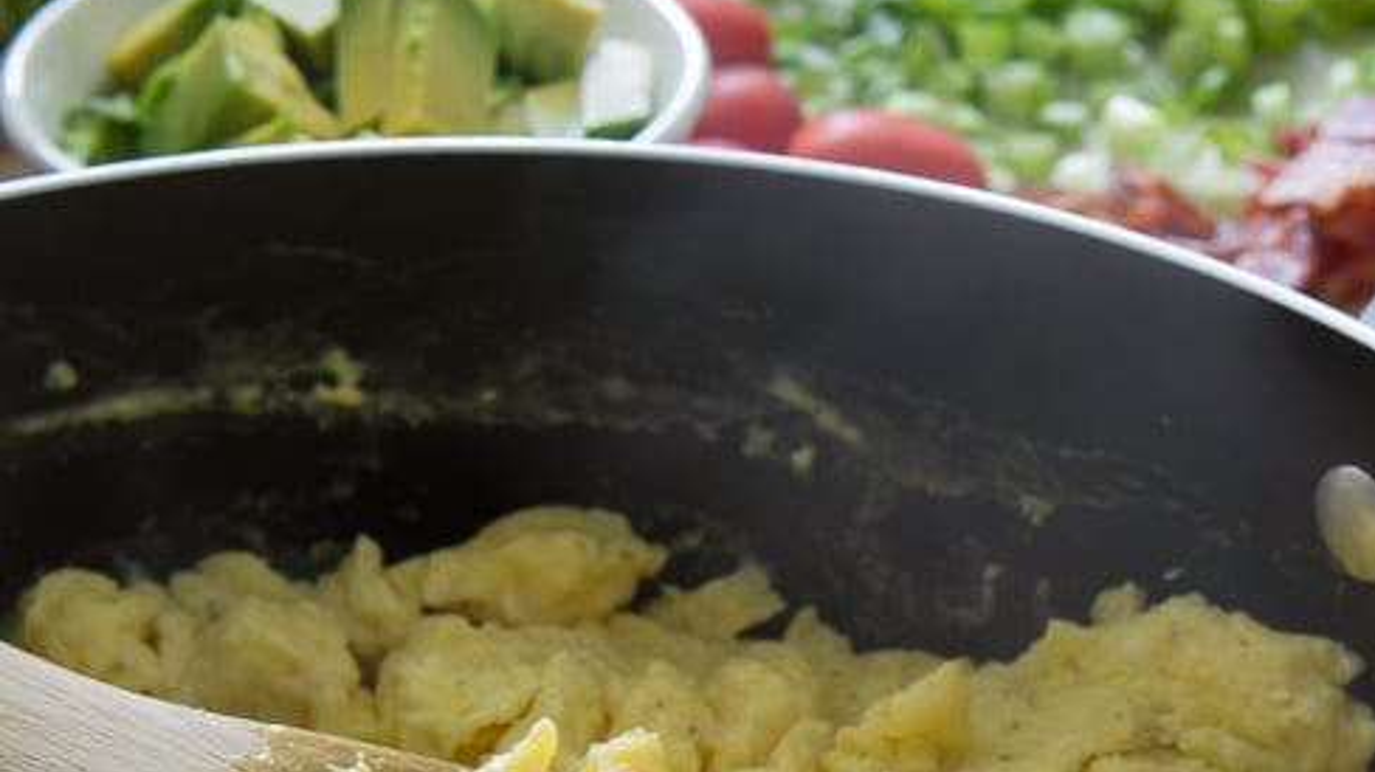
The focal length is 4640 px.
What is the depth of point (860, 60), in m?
0.90
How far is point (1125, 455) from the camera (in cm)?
71.2
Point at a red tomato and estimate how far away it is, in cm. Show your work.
Position in the image: (891, 145)
Edges: (798, 131), (984, 164)
Apparent span = √((984 − 798)² + (164 − 131)²) = 189 px
Actual span ≈ 3.4 cm
Depth = focal length × actual span ÷ apparent span = 4640 × 3.4 ÷ 189 = 83.5 cm
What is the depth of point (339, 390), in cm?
73.3
